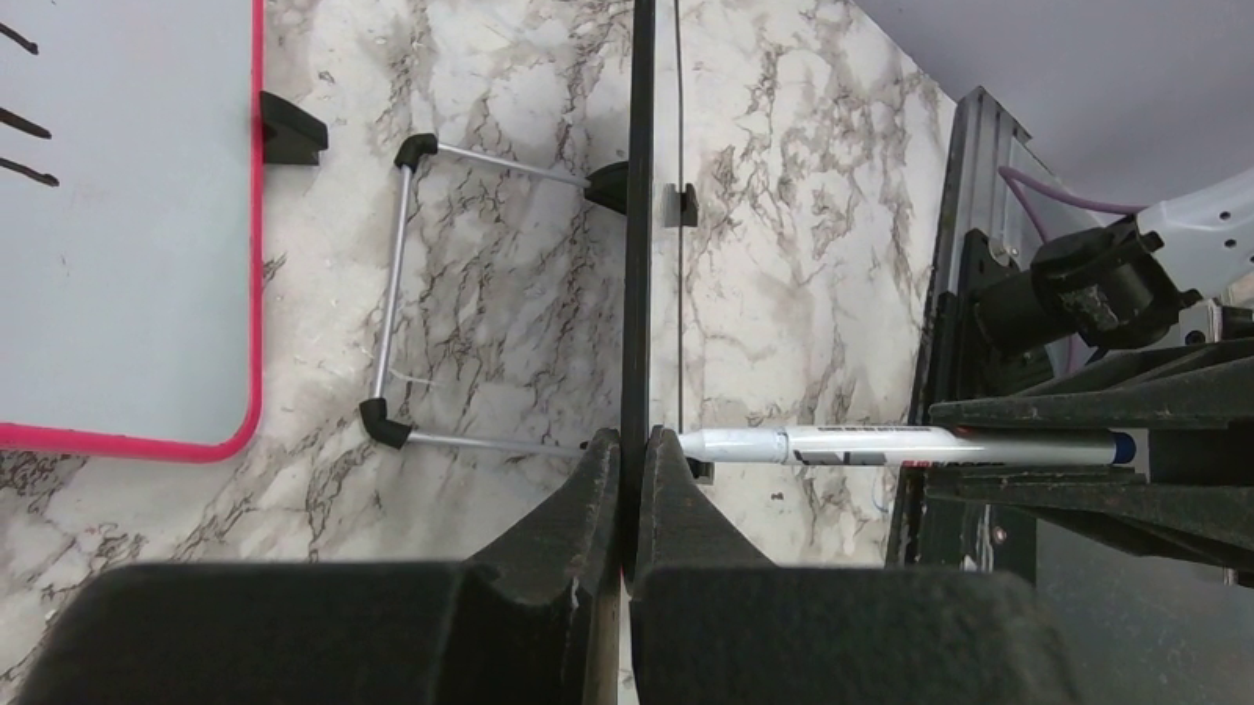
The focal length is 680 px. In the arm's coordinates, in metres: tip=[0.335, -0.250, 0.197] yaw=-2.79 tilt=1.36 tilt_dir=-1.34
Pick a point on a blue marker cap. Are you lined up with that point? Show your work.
Blue marker cap: pixel (1123, 441)
Going straight down, the gripper lands at: (439, 564)
Offset right in the picture: about 0.120 m
Offset up in the picture: about 0.008 m
Picture right, in the arm's axes = (cos(yaw), sin(yaw)) = (cos(-2.79), sin(-2.79)) = (-0.939, -0.344)
Picture up, in the arm's axes = (-sin(yaw), cos(yaw)) = (0.344, -0.939)
Move = offset right * picture right + offset up * picture up = 0.120 * (-0.939, -0.344) + 0.008 * (0.344, -0.939) = (-0.110, -0.049) m
Target = tip + move = (0.335, -0.250) + (-0.110, -0.049) = (0.225, -0.299) m
Distance to move = sqrt((-0.110)^2 + (-0.049)^2) = 0.120 m
Lined up (within 0.02 m)? 0.120 >= 0.02, so no
